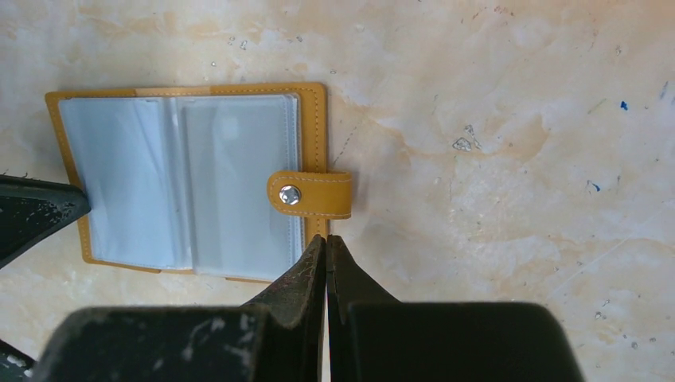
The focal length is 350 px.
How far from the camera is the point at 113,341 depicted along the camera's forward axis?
1.24 inches

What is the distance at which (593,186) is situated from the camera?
0.482 feet

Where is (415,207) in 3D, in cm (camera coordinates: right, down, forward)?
(3.8, 0.7, 16.6)

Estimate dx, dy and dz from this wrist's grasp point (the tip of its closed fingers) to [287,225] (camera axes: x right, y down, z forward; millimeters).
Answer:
(-22, -4, 29)

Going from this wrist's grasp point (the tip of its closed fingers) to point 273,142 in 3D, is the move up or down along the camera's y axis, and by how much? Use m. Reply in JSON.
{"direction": "up", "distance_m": 0.046}

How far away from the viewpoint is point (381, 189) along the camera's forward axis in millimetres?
167

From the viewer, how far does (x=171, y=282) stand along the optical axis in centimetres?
20.8

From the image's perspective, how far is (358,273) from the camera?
99 millimetres

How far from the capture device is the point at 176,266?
0.656ft

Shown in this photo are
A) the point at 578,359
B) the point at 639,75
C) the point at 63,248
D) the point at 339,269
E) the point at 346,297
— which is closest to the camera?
the point at 346,297

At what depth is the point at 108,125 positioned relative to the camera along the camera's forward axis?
18.8 cm

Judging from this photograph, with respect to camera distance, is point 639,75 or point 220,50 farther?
point 220,50

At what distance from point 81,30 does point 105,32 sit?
15 millimetres

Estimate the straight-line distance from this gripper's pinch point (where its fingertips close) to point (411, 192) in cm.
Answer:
4.7

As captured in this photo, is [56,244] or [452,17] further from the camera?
[56,244]

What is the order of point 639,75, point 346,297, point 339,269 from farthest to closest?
point 639,75, point 339,269, point 346,297

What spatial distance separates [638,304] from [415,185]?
0.112 m

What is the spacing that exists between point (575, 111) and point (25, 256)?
1.087 feet

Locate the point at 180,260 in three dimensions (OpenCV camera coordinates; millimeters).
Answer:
(-91, 39, 198)

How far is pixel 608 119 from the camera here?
0.461ft

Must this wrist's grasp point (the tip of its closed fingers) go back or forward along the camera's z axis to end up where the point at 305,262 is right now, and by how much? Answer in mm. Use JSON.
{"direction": "back", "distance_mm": 41}

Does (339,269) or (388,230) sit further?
(388,230)

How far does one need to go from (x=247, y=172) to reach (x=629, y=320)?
0.194 meters

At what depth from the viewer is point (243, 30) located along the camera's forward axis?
166mm

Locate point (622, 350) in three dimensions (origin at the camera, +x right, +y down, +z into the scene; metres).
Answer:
(0.133, 0.073, 0.159)

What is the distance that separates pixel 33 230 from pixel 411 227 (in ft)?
0.647
